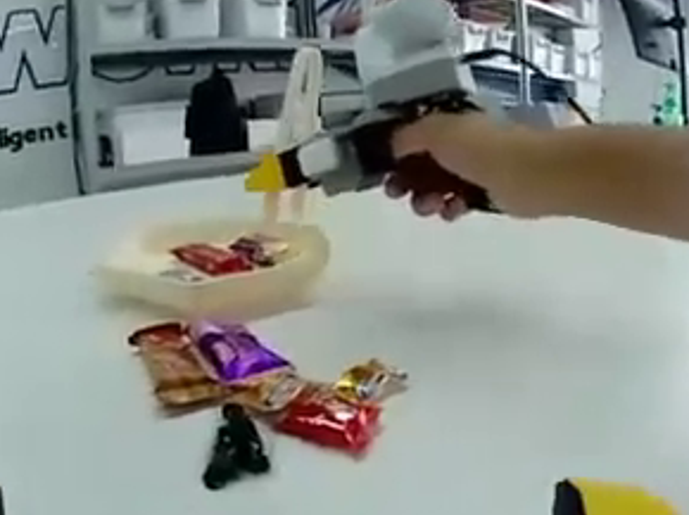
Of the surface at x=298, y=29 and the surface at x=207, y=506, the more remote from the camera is the surface at x=298, y=29.
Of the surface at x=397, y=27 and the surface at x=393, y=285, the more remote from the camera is the surface at x=393, y=285.
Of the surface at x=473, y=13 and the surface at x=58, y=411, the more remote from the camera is the surface at x=473, y=13.
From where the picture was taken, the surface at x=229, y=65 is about 105.0 inches away.
